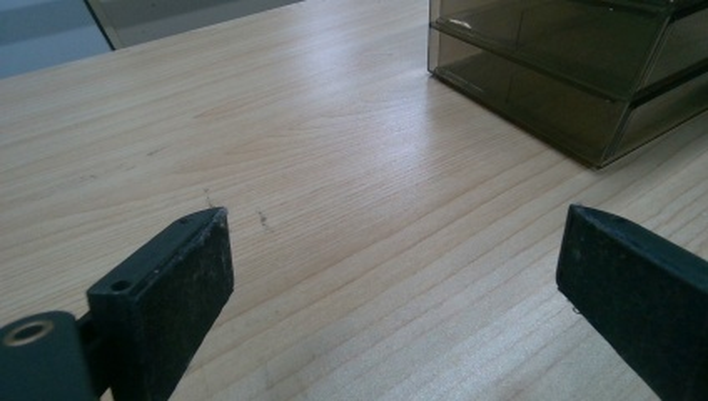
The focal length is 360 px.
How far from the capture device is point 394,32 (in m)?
0.320

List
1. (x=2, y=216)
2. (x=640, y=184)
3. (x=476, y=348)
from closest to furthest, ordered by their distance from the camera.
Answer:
(x=476, y=348) → (x=640, y=184) → (x=2, y=216)

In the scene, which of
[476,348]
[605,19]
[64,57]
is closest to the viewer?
[476,348]

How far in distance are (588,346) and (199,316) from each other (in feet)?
0.391

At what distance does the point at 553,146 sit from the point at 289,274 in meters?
0.150

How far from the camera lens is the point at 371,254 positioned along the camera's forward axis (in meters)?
0.152

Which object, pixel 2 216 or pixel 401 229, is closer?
pixel 401 229

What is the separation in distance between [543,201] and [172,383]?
0.158m

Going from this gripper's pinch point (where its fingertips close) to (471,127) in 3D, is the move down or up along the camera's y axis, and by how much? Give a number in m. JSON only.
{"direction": "up", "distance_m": 0.049}

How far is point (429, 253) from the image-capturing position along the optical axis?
149 millimetres

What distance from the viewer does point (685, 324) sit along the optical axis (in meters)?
0.061

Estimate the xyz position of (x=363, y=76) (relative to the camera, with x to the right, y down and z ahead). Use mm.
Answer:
(6, -92, 267)

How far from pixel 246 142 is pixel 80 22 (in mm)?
1174

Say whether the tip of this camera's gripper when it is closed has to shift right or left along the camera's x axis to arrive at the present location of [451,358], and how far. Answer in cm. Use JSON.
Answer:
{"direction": "right", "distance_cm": 2.3}

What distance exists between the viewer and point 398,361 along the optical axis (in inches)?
4.72

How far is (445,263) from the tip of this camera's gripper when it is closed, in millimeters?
45

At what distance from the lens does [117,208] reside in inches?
7.35

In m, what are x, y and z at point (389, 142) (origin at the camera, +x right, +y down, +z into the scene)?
(0.020, -0.033, 0.205)

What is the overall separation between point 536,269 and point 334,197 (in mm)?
93

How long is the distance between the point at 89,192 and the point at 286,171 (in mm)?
110

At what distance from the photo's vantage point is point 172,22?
1.148 m

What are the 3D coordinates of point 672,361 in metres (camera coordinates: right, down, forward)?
(0.056, 0.028, 0.063)

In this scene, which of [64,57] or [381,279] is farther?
[64,57]

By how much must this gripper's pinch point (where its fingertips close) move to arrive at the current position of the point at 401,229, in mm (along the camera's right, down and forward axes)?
(11, 5, 46)

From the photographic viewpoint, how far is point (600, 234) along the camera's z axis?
0.079m

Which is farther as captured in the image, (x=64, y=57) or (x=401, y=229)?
(x=64, y=57)

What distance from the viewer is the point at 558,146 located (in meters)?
0.189
